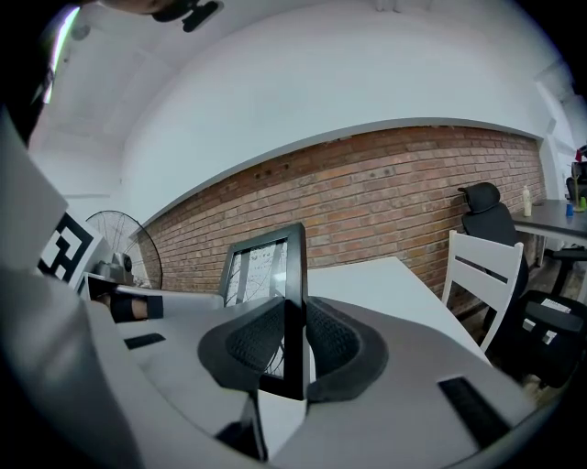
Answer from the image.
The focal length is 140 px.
Need to know if the point at (297, 282) is further from the camera than the point at (415, 206).
Answer:
Nope.
Need to know if the point at (334, 280) is further from the camera than the point at (371, 249).
Answer:
Nope.
Need to know if the point at (202, 290) is further from the camera than the point at (290, 140).
Answer:
Yep.
Is the point at (378, 234) more than 280 mm from where the picture was taken?
Answer:
Yep.
Q: distance between the point at (371, 249) and the point at (415, 206)? Report lengths in millimeters. Roughly is fine. Reply in plain English.
Answer:
roughly 349 mm
